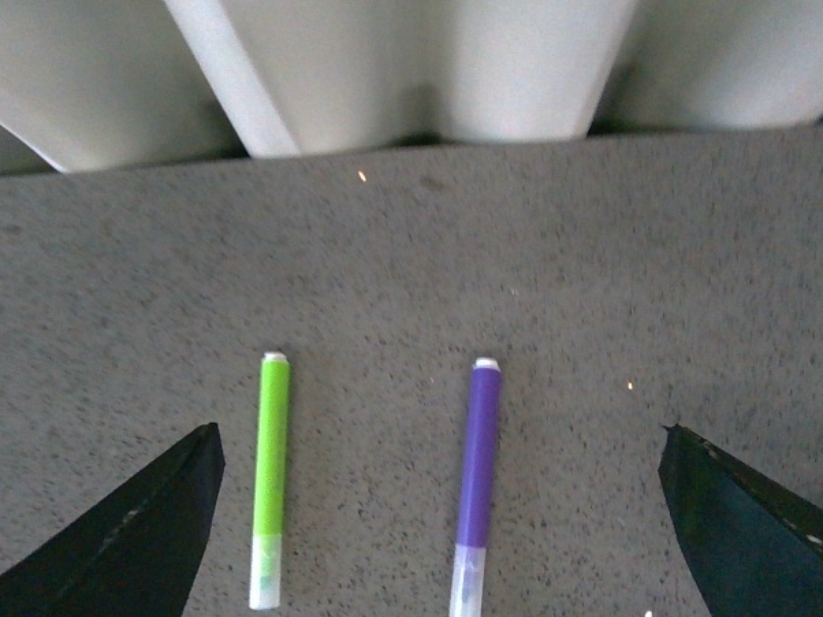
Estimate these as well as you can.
Q1. Report the horizontal and vertical correction that brings the gripper in line with the purple pen seen at (465, 601).
[A] 0.030 meters to the right; 0.173 meters up
[B] 0.030 meters to the right; 0.173 meters down
[C] 0.030 meters to the left; 0.173 meters up
[D] 0.030 meters to the left; 0.173 meters down
A1. [B] 0.030 meters to the right; 0.173 meters down

Q2. Moving forward 0.19 meters along where it's aimed, does the hand stay short of the purple pen seen at (465, 601)?
[A] Yes
[B] No
A2. [B] No

